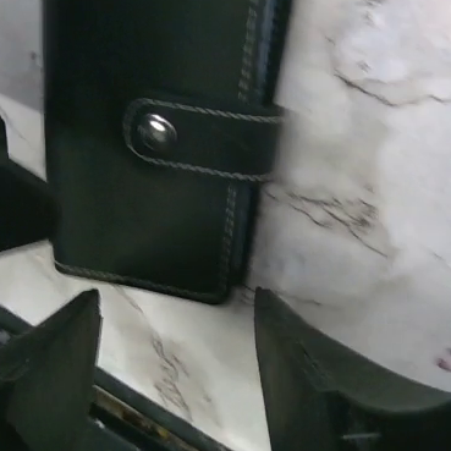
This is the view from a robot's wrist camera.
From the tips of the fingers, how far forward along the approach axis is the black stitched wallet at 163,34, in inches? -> About 1.7 in, forward only.
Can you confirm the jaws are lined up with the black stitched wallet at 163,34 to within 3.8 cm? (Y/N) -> N
